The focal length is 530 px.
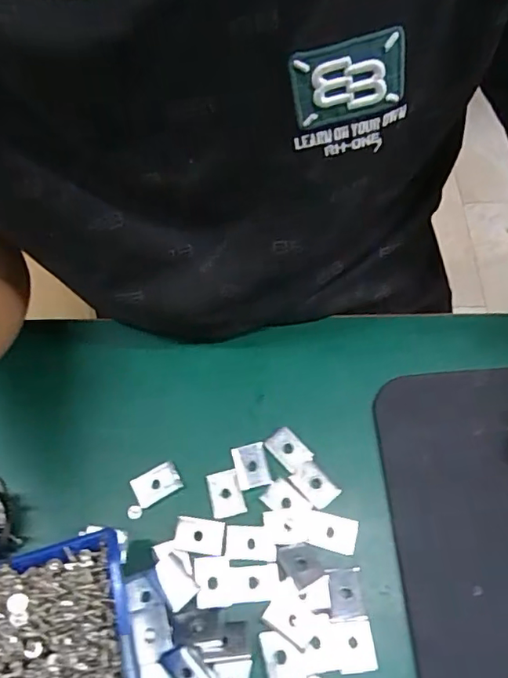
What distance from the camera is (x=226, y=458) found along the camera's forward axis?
13.55 inches

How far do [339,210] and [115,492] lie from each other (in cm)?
22.0

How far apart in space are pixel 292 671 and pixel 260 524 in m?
0.077

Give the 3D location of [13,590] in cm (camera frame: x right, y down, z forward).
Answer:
(-12.5, 13.1, 27.6)

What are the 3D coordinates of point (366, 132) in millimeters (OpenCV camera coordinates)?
(50, -91, 234)

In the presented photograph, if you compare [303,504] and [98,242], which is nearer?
[98,242]

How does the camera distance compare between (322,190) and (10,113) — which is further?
(322,190)

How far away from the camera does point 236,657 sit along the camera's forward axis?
28.9cm

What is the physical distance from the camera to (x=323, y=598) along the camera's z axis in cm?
30.0

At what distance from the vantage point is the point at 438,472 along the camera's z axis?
0.334 m

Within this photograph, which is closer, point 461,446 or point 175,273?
point 175,273

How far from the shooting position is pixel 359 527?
0.320m

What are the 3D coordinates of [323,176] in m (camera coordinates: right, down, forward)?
(0.033, -0.077, 0.251)

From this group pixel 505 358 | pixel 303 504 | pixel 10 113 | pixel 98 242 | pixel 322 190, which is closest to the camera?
pixel 10 113

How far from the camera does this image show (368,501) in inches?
12.92

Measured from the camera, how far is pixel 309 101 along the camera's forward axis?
0.219 m

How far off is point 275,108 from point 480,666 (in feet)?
0.992

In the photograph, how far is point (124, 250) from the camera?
0.298 meters

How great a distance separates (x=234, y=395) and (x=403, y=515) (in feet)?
0.432

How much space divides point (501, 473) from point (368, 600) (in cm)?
11.4

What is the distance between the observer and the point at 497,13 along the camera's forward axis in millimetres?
208

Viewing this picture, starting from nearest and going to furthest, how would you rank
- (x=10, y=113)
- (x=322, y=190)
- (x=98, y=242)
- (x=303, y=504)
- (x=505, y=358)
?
1. (x=10, y=113)
2. (x=322, y=190)
3. (x=98, y=242)
4. (x=303, y=504)
5. (x=505, y=358)

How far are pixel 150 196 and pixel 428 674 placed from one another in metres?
0.291
